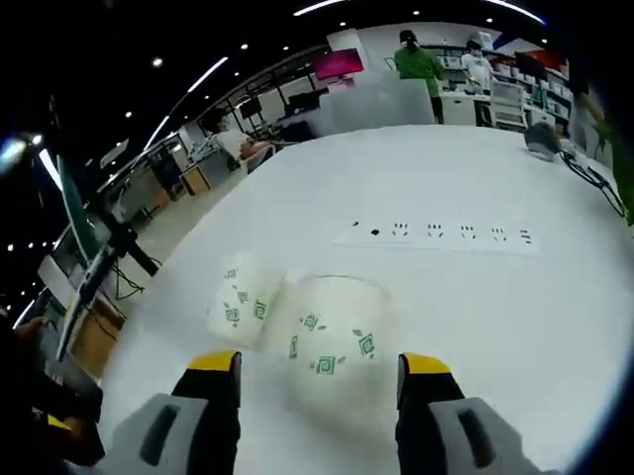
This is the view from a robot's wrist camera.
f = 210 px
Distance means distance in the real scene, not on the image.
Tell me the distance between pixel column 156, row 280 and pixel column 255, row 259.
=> Approximately 40 centimeters.
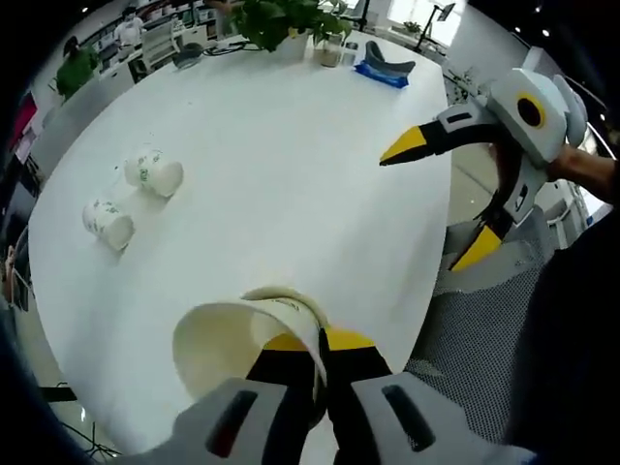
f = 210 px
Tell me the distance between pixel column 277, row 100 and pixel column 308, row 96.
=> Approximately 7 centimeters.
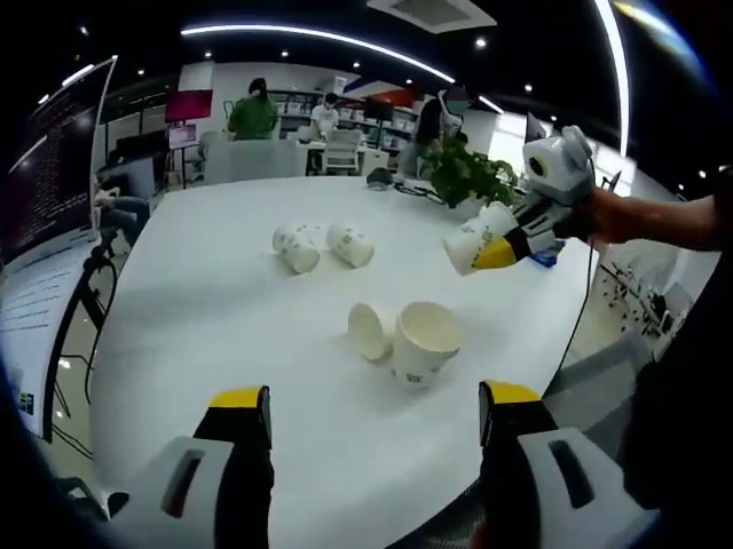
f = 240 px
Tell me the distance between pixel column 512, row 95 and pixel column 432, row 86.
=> Approximately 198 centimeters.
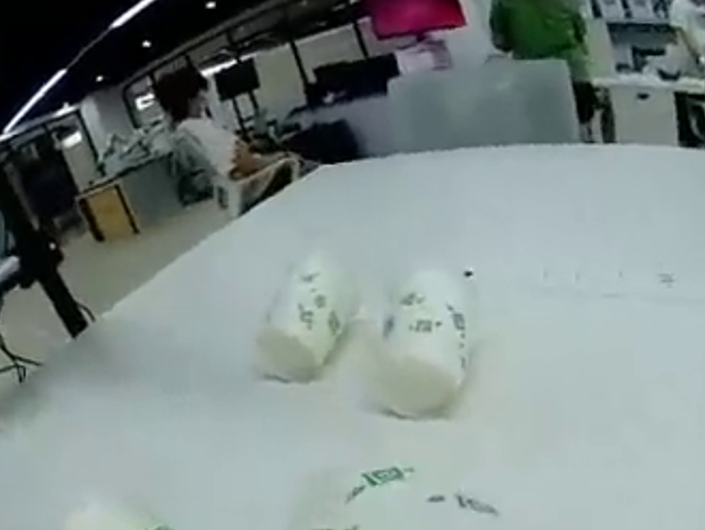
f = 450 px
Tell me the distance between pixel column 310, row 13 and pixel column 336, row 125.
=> Approximately 191 centimeters.
